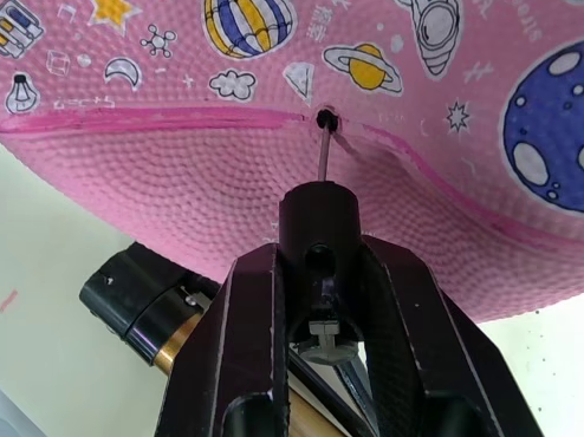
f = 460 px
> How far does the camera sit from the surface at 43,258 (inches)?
8.9 inches
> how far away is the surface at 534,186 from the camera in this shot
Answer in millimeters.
84 millimeters
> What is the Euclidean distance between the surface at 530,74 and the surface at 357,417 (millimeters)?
156 millimeters
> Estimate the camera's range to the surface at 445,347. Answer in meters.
0.065 meters
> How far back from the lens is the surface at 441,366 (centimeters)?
6.3 centimeters
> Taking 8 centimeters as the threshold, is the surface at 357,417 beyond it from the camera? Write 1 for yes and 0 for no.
1
